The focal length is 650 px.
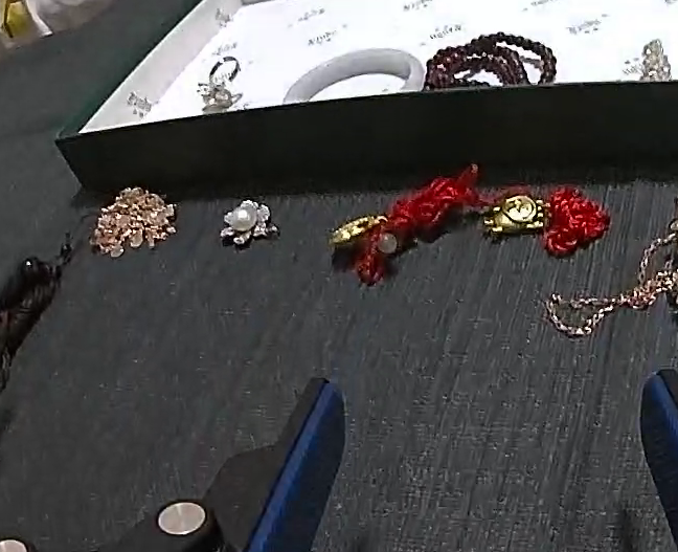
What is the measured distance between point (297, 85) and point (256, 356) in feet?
0.493

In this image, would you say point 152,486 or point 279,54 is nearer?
point 152,486

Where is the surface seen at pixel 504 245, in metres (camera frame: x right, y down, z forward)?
(0.053, -0.010, 0.203)

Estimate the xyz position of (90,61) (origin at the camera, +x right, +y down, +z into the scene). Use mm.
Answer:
(-208, -164, 472)

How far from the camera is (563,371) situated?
0.165 m

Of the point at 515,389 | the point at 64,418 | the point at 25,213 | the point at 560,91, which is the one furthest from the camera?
the point at 25,213

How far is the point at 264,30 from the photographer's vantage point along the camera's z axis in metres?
0.387

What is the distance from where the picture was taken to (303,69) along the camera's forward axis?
33.0 cm

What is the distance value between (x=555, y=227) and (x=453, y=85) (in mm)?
96

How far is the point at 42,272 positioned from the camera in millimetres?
269

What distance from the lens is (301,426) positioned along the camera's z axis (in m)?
0.106

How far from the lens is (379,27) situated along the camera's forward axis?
13.41 inches

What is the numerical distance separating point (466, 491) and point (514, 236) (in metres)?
0.089

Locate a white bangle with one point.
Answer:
(356, 66)

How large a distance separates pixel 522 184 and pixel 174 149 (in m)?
0.149

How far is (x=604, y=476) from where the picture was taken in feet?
0.462

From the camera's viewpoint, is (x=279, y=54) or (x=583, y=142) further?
(x=279, y=54)

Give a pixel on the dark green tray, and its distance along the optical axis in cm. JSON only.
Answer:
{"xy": [433, 148], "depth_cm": 22.9}

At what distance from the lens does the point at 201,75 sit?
0.368 m
